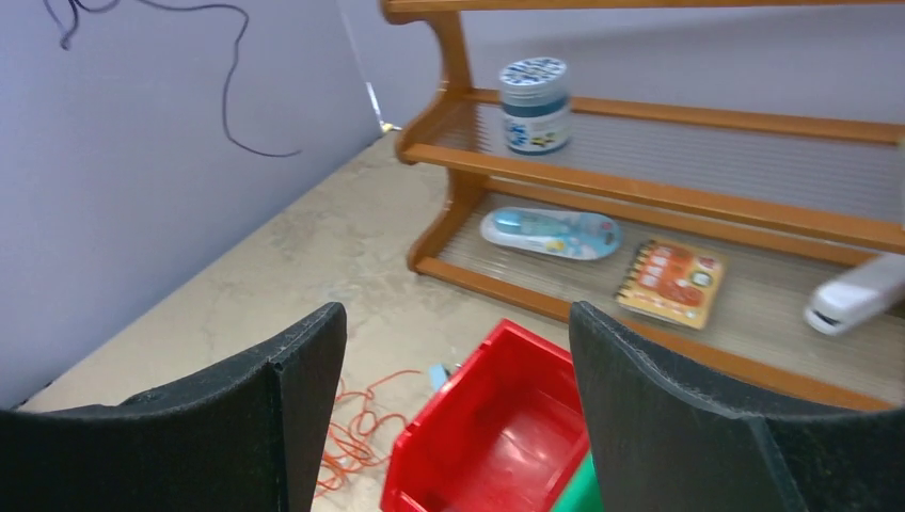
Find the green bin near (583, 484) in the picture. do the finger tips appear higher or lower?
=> higher
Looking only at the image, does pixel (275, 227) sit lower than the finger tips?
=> no
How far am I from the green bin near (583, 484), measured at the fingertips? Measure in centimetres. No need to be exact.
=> 22
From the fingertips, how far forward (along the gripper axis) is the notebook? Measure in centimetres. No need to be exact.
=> 20
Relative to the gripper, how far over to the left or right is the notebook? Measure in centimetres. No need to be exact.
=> 22 right
